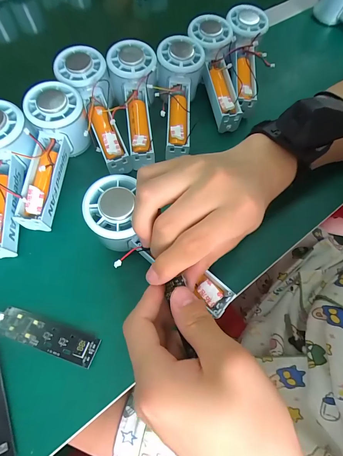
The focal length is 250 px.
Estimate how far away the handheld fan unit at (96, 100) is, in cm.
29.4
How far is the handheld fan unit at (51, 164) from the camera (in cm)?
26.8
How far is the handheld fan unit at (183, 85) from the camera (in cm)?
30.0
